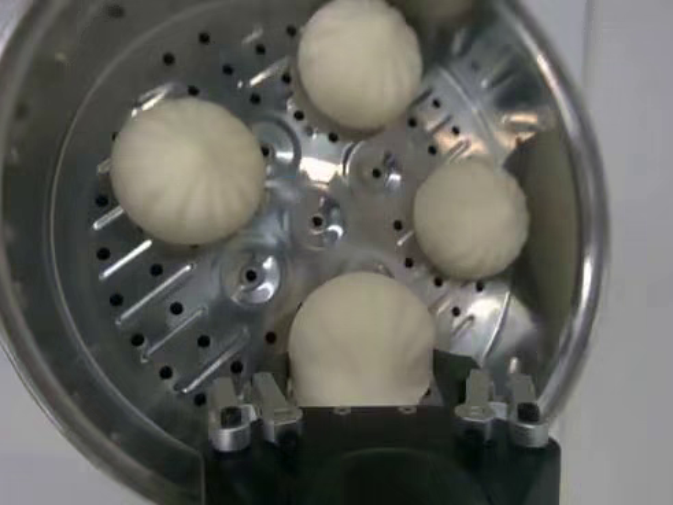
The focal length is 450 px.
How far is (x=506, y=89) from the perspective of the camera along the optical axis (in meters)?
0.28

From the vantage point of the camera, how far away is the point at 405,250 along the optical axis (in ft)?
0.92

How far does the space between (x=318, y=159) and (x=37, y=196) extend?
5.80 inches

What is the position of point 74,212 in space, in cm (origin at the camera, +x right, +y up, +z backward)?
(-13.5, 2.1, -23.4)

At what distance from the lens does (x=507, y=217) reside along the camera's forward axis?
0.26 meters

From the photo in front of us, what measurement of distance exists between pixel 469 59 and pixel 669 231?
0.32 meters

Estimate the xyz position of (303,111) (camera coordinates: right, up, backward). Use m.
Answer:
(-0.020, 0.086, -0.279)

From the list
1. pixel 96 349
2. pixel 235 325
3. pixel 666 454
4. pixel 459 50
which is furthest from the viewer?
pixel 666 454

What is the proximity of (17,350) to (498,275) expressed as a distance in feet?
0.83

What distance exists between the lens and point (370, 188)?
0.28 m

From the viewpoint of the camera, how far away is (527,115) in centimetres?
27.9

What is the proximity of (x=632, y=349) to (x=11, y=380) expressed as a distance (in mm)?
562

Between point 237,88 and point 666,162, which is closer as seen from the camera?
point 237,88

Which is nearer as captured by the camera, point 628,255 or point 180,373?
point 180,373

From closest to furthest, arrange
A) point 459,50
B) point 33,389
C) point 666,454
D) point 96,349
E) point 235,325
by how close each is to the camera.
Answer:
point 33,389 < point 96,349 < point 235,325 < point 459,50 < point 666,454

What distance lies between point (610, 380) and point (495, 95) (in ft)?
1.10

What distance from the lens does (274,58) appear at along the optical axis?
0.28 meters

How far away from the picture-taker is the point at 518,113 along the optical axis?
281 mm

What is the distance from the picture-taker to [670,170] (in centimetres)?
44.8

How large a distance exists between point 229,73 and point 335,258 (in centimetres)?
12.8

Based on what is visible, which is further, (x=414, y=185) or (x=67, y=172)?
(x=414, y=185)

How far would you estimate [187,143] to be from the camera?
0.21 metres

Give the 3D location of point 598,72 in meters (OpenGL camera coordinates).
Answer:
(0.311, 0.214, -0.530)
